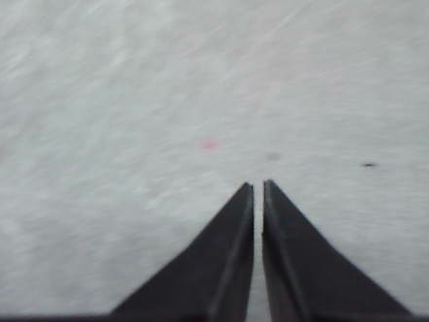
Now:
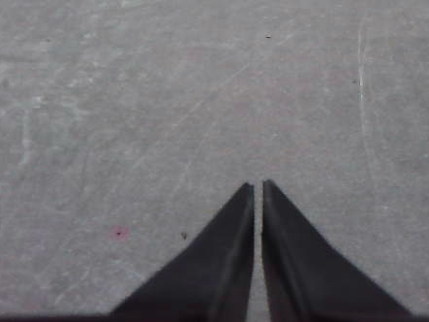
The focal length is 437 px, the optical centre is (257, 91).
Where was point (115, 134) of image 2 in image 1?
[205, 38]
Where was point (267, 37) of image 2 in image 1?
out of view
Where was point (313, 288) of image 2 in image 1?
on the gripper
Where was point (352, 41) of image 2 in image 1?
out of view
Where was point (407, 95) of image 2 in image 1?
out of view
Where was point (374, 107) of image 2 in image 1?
out of view
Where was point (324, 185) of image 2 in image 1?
[423, 120]
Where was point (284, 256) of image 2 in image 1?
on the gripper
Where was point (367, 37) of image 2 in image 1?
out of view
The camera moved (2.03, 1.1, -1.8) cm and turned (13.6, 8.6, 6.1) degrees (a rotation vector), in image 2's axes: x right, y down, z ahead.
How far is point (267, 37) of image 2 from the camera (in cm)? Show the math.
Match in image 1: out of view, so can't triangulate
Depth ≈ 45.5 cm
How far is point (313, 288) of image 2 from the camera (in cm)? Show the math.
Match in image 1: it moves with the camera, so can't triangulate
Depth ≈ 7.3 cm
